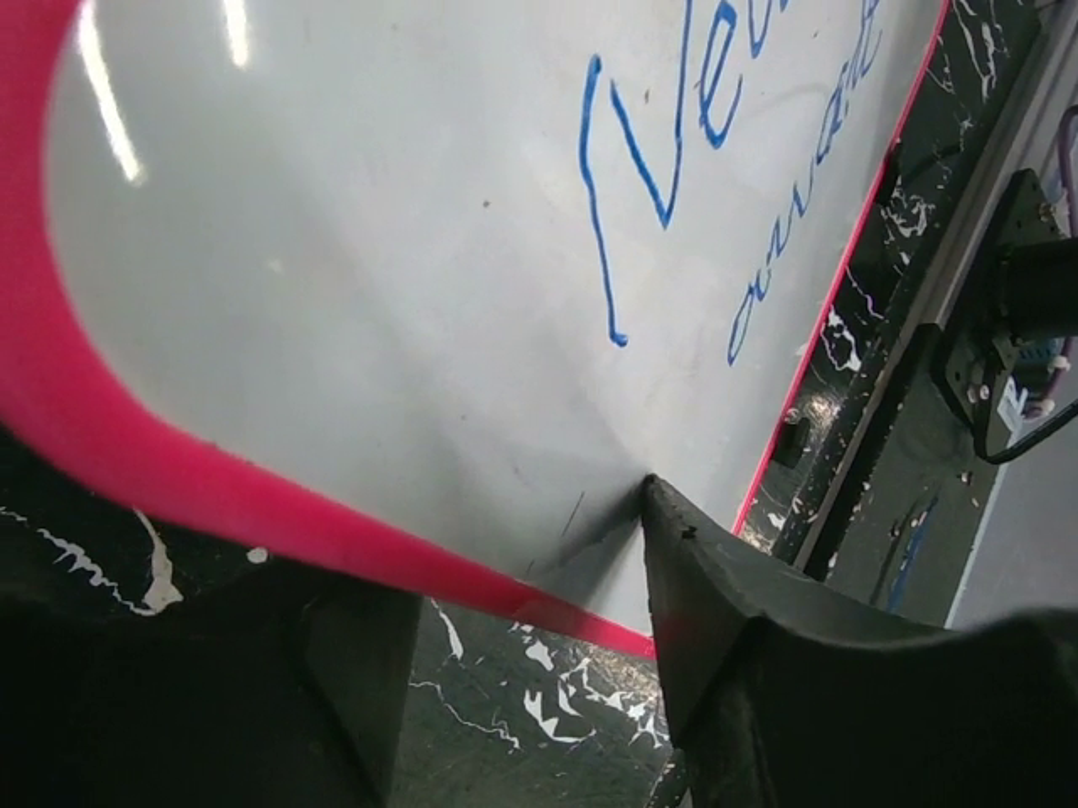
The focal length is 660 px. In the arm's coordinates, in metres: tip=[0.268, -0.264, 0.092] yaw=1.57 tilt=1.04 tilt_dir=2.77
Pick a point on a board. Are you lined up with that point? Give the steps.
Board: pixel (443, 404)
Going straight down, the gripper lands at: (533, 495)
Offset right in the image ~ -0.042 m
Offset up in the image ~ 0.016 m
Image right, in the arm's axes = (cos(yaw), sin(yaw)) = (cos(1.57), sin(1.57)) = (0.001, 1.000)
Image up, in the arm's axes = (-sin(yaw), cos(yaw)) = (-1.000, 0.001)
Move = offset right * image right + offset up * image up = -0.042 * (0.001, 1.000) + 0.016 * (-1.000, 0.001) = (-0.016, -0.042) m
New position = tip + move = (0.268, -0.264) + (-0.016, -0.042) = (0.252, -0.306) m
Distance to move = sqrt((-0.016)**2 + (-0.042)**2) = 0.045 m
Lined up (within 0.02 m)? 0.045 >= 0.02, so no
